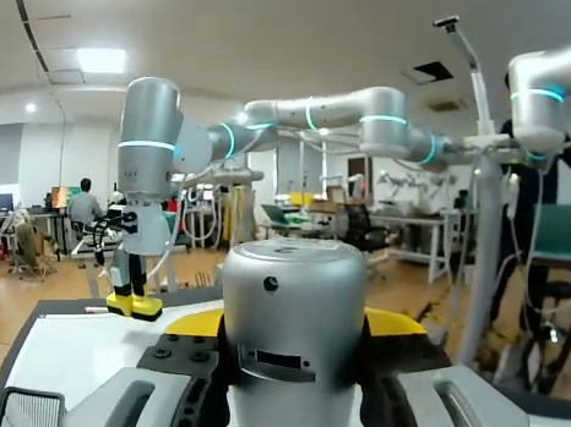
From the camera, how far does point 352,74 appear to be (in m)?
2.98

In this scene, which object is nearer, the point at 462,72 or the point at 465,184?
the point at 462,72

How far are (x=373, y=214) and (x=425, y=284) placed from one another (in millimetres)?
1214

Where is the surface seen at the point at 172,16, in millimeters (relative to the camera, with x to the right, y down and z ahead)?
(-1068, -1764, 1684)

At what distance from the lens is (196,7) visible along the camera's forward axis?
1.62 meters

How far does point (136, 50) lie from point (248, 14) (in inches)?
55.06

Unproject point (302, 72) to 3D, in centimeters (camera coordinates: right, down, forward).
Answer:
(19.9, -183.8, 303.6)

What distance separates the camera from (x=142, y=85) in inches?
12.87

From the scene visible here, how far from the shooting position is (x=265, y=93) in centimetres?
378.5

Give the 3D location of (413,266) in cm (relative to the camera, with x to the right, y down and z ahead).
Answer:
(176.5, 75.4, 325.2)

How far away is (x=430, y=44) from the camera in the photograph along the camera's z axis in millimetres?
1957

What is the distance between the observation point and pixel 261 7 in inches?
67.32

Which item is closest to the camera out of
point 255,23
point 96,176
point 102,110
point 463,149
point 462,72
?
point 463,149

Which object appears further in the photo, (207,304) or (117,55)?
(117,55)

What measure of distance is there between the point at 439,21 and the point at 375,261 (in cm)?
324.7

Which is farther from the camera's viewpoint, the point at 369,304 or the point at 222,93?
the point at 222,93

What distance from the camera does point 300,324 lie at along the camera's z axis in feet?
0.23

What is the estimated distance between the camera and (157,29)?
1.84 m

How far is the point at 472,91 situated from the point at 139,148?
4195mm

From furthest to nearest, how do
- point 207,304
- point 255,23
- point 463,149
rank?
1. point 255,23
2. point 463,149
3. point 207,304

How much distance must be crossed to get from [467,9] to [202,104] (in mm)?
3917

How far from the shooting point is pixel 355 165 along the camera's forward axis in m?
5.15

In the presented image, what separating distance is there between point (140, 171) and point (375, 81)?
11.761ft
